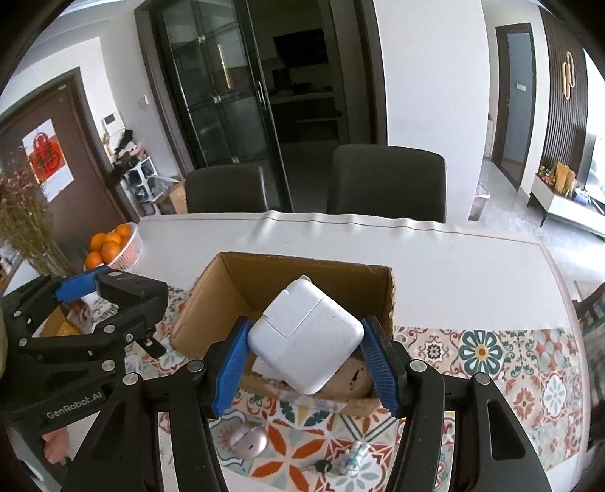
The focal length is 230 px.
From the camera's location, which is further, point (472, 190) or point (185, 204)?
point (185, 204)

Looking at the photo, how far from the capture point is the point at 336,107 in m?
1.289

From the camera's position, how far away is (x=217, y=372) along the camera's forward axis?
0.233 ft

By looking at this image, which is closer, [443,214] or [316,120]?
[443,214]

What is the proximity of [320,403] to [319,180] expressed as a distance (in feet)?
7.470

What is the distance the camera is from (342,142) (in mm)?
1476

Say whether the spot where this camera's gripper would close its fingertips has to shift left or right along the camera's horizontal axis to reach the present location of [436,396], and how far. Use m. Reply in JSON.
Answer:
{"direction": "right", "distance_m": 0.039}

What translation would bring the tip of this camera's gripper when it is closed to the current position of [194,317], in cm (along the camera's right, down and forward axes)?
(-14.5, 3.6, 14.1)

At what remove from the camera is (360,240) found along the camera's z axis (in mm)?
519

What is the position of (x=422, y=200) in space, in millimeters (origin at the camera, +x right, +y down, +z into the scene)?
(361, -188, 641)

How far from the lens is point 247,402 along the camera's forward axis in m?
0.305

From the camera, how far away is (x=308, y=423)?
0.272 m

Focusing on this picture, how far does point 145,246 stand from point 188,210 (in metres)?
0.231

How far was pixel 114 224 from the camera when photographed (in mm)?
1701

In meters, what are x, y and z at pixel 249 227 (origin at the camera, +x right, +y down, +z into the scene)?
(-0.155, -0.091, 0.625)

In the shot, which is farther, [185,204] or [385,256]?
[185,204]

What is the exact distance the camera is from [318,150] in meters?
2.921

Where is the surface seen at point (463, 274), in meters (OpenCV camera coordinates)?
(0.324, 0.028, 0.401)

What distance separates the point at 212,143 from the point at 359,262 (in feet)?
5.455

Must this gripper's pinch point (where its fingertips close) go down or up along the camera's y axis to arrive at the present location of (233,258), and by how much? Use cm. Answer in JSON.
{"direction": "up", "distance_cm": 4.0}

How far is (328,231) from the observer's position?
561 millimetres

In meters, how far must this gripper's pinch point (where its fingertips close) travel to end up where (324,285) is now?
0.173

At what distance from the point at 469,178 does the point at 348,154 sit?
1.004 m

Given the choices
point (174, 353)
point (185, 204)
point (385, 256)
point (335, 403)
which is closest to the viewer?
point (335, 403)

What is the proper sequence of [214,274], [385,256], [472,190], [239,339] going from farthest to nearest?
[472,190], [385,256], [214,274], [239,339]

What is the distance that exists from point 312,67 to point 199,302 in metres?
3.338

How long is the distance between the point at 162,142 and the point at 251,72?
0.958m
